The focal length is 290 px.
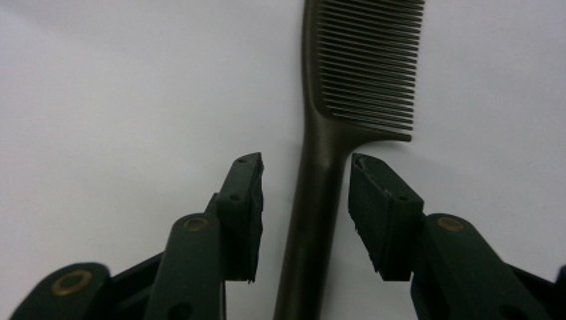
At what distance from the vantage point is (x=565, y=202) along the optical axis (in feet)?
0.423

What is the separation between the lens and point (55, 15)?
126 mm

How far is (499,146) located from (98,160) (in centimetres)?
17.8

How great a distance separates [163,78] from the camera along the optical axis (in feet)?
0.415

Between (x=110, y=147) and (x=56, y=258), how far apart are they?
0.178 ft

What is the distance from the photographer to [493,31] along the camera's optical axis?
0.128 meters

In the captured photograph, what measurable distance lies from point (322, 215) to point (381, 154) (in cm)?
4.5

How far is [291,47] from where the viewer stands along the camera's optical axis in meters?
0.127

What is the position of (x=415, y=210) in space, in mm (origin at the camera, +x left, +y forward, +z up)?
(-32, 70, -12)

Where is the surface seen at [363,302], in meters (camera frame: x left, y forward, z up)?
(-0.036, 0.128, -0.063)

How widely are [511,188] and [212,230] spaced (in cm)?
13.4

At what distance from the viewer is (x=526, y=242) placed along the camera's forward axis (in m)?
0.129

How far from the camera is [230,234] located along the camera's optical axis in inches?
2.81

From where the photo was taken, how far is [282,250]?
0.127m
